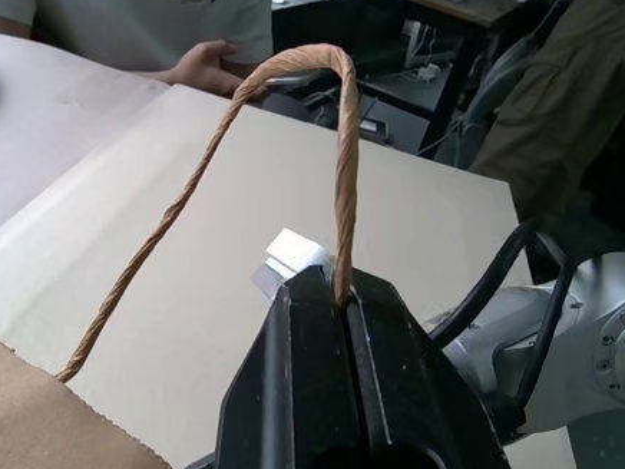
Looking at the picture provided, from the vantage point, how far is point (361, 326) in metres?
0.073

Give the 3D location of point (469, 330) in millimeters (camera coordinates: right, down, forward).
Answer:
(63, 39, 230)

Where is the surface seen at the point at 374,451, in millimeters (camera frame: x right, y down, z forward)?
(7, 23, 60)

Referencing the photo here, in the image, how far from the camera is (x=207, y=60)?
0.766 metres

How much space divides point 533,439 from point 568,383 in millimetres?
111

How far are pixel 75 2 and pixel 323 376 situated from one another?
0.815m

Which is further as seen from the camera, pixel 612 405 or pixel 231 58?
pixel 231 58

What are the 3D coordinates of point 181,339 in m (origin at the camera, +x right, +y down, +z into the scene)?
(-0.076, 0.060, 0.319)

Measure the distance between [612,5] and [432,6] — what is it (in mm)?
373

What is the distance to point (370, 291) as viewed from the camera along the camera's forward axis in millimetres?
80

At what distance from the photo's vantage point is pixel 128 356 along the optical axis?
29.9 centimetres

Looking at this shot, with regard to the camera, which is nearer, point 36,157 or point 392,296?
point 392,296

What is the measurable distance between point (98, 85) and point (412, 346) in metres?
0.571

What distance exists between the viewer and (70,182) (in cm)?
41.8

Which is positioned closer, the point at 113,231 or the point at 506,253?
the point at 506,253

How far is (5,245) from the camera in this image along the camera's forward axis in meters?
0.345

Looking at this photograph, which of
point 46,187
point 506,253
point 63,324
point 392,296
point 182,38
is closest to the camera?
point 392,296

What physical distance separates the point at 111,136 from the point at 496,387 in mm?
392

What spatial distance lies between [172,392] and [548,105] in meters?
1.218

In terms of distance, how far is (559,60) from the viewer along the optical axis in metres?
1.270

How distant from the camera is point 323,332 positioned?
0.072 m

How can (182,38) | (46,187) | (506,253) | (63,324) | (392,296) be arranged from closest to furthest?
(392,296) < (506,253) < (63,324) < (46,187) < (182,38)

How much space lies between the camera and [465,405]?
6.6 centimetres
